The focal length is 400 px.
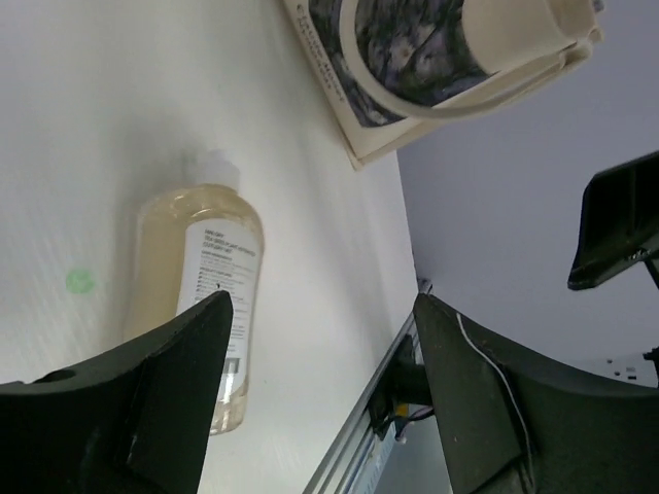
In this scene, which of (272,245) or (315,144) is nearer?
(272,245)

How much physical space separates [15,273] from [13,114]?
80mm

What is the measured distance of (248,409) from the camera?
34.3cm

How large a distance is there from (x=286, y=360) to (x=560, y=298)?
2.118ft

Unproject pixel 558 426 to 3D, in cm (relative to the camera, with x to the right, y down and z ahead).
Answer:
(3.4, 2.6, 5.9)

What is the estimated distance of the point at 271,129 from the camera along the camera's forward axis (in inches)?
15.65

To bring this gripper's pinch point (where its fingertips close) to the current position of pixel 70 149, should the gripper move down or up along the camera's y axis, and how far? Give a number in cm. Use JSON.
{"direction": "up", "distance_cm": 7.6}

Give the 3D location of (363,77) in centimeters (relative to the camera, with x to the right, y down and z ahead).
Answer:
(3.1, -16.4, 37.8)

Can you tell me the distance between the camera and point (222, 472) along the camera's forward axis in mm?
312

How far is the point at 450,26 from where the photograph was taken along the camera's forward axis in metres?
0.328

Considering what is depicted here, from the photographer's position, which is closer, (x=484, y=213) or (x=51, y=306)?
(x=51, y=306)

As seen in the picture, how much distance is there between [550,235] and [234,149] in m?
0.659

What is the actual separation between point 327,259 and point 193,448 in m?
0.382

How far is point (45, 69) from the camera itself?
21.5 centimetres

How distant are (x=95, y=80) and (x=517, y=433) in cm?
27.8

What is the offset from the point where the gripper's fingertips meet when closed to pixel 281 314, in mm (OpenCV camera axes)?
(-47, 43, 245)

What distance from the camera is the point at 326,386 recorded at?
1.525ft

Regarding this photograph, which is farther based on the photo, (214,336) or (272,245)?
(272,245)

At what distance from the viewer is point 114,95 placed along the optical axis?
0.251 m

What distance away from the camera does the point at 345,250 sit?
0.528 metres

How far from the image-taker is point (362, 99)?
16.48 inches

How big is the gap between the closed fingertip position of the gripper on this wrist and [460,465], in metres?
0.069

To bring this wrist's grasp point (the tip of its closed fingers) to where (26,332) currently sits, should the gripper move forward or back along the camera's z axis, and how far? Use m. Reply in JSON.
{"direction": "forward", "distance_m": 0.051}

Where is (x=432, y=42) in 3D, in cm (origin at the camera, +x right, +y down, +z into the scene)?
(8.7, -17.8, 34.0)

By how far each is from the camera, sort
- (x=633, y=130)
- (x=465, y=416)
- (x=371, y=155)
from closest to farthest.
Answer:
(x=465, y=416)
(x=371, y=155)
(x=633, y=130)

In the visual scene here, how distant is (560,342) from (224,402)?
791 millimetres

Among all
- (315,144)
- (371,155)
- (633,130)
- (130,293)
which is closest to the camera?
(130,293)
